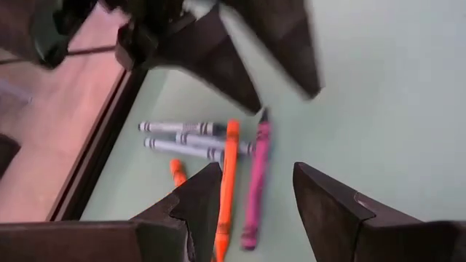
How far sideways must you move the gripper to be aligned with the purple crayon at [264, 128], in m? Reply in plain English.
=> The off-center distance of the purple crayon at [264, 128] from the gripper centerline is 0.011 m to the right.
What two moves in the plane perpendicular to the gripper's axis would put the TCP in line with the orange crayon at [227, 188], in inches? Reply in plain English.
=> To center the orange crayon at [227, 188] on the tool axis, the gripper moves 0.6 in to the left and 1.3 in down.
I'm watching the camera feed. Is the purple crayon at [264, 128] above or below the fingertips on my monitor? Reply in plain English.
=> The purple crayon at [264, 128] appears above the fingertips in the image.
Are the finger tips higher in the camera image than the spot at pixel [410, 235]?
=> Yes.
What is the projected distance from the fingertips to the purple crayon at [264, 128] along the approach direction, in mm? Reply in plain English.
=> Only counting the approach direction, the purple crayon at [264, 128] is forward of the fingertip plane by 66 mm.
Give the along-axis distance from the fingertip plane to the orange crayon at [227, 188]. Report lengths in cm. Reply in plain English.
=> In the pointing direction, the distance still to close between the jaws and the orange crayon at [227, 188] is 3.8 cm.
